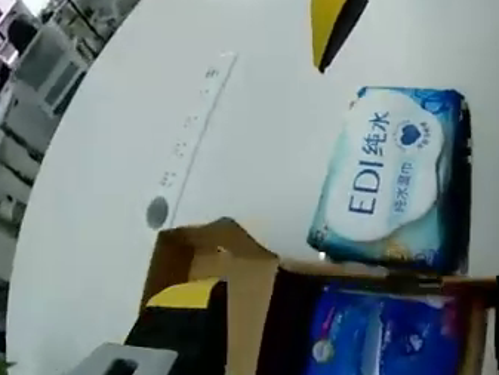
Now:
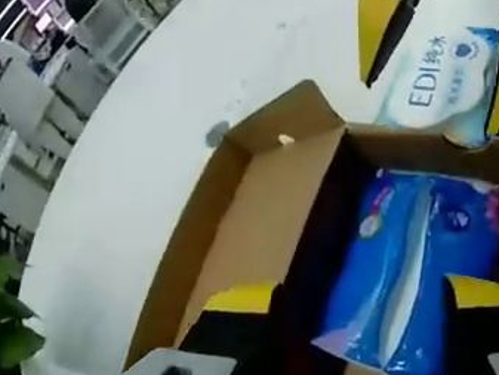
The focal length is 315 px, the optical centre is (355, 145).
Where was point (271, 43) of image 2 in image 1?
[201, 97]
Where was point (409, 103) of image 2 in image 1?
[349, 209]
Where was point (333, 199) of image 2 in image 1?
[281, 335]
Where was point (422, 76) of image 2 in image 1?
[363, 172]
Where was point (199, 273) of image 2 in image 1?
hidden
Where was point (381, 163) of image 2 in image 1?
[326, 281]
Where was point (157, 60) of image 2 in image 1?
[93, 111]
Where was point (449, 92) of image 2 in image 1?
[395, 195]
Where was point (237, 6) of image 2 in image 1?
[166, 46]
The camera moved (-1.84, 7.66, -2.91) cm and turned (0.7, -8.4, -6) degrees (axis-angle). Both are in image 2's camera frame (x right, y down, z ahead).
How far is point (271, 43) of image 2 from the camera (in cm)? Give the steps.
In image 1: (201, 97)
Lens distortion: too large to triangulate
Depth ≈ 45.6 cm
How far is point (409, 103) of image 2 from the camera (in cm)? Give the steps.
In image 1: (349, 209)
Lens distortion: small
With the camera's turn undone = (349, 209) rotated by (-0.7, 8.4, 6) degrees = (388, 215)
Parallax in y = 215 - 103 = 112 px
Pixels from centre = 215 - 145 = 70 px
Depth = (focal length * move down - pixels from centre * move ahead) / parallax = (315 * 7.66 - 70 * (-2.91)) / 112 = (2412.9 - (-203.7)) / 112 = 2616.6 / 112 = 23.4 cm
